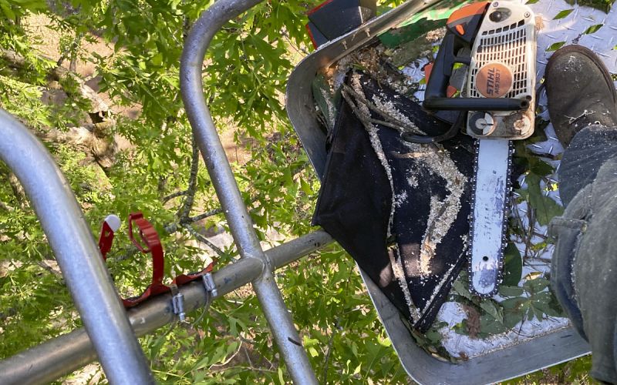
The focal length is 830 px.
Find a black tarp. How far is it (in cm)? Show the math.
Position in the image: (397, 201)
Endpoints: (362, 74), (427, 328)
Apparent size = √((427 - 362)² + (328 - 74)²) = 262 px
Actual size ≈ 53.5 cm
Depth = focal length · actual size / apparent size = 830 · 53.5 / 262 = 169.5 cm
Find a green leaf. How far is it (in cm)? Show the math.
Position in the image: (541, 201)
Endpoints: (527, 175), (551, 219)
Apparent size = √((551 - 527)² + (219 - 175)²) = 50 px
Actual size ≈ 9.7 cm
Depth = focal length · actual size / apparent size = 830 · 9.7 / 50 = 161.0 cm
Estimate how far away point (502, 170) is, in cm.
163.7
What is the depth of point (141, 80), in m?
2.424
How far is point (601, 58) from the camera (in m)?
1.658
